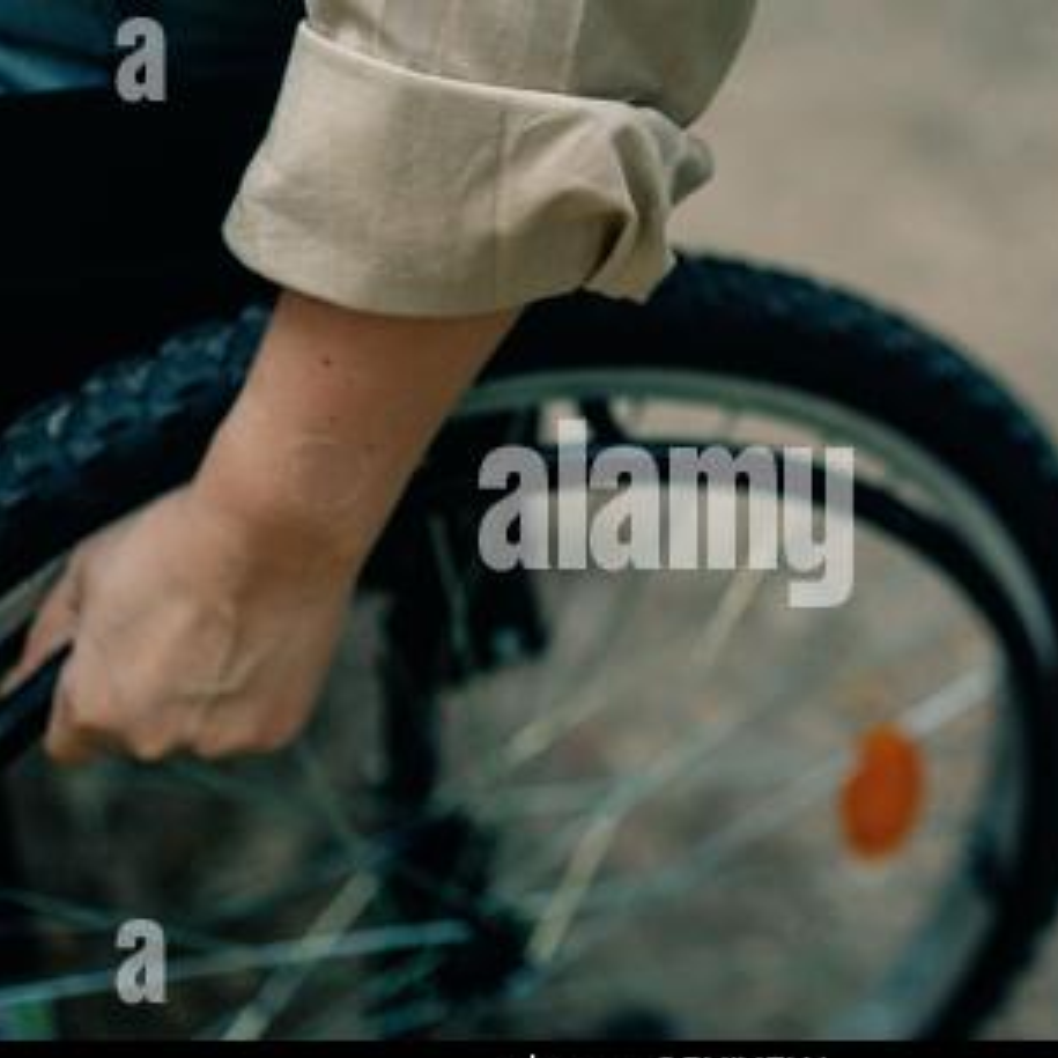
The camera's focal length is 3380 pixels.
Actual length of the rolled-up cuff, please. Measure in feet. 0.4 ft
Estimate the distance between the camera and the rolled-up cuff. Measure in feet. 3.3 ft
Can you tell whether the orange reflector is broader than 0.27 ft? nope
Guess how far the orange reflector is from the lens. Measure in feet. 5.1 ft
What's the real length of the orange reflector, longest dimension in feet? 0.2 ft
